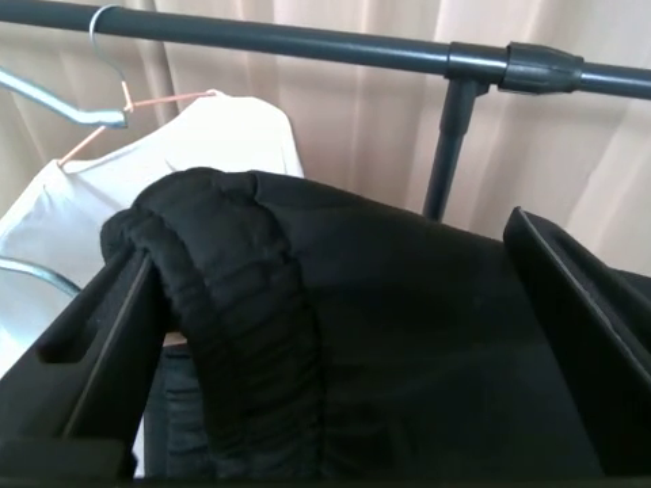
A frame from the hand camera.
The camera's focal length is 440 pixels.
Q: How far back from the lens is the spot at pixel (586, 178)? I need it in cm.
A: 60.1 centimeters
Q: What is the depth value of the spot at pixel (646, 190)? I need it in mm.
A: 593 millimeters
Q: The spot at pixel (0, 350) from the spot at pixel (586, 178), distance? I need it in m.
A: 0.702 meters
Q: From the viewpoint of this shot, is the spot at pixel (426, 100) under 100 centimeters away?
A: yep
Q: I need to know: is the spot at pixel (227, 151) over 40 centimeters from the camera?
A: yep
